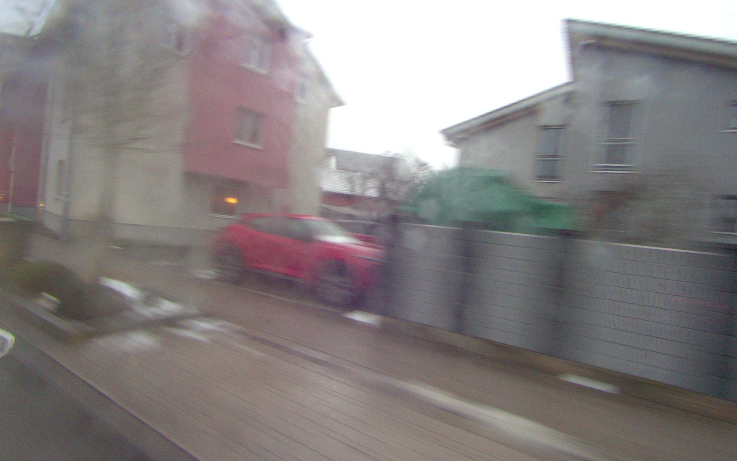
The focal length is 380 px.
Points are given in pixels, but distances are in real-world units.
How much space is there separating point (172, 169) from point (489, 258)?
42.0 ft

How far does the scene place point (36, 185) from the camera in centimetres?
1760

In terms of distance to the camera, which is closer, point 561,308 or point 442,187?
point 561,308

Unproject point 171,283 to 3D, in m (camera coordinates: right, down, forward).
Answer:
(-3.87, 0.80, 7.38)

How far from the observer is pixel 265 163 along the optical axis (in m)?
15.0

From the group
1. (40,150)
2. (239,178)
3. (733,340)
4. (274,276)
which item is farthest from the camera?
(40,150)

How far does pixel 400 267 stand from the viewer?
219 inches

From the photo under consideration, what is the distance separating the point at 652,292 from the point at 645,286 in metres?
0.08

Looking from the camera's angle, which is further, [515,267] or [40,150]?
[40,150]

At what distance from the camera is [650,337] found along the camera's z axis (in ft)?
13.2

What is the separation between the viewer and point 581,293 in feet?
14.2

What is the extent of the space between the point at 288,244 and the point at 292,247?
10cm

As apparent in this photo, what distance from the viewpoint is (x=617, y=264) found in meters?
4.19

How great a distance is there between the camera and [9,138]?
61.1ft

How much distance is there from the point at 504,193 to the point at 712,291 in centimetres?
278

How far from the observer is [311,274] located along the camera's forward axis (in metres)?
7.18

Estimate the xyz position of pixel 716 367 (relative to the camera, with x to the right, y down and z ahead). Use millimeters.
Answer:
(3383, 1194, 3706)

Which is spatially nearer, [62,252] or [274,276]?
[274,276]

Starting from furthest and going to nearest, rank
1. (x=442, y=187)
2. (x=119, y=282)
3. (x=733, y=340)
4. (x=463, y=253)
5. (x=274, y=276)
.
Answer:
(x=274, y=276)
(x=442, y=187)
(x=119, y=282)
(x=463, y=253)
(x=733, y=340)

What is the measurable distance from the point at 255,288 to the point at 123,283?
2506 millimetres

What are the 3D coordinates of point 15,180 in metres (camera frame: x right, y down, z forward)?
(-16.02, -2.62, 17.09)

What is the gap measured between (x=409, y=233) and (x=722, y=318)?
136 inches

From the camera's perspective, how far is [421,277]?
17.7ft
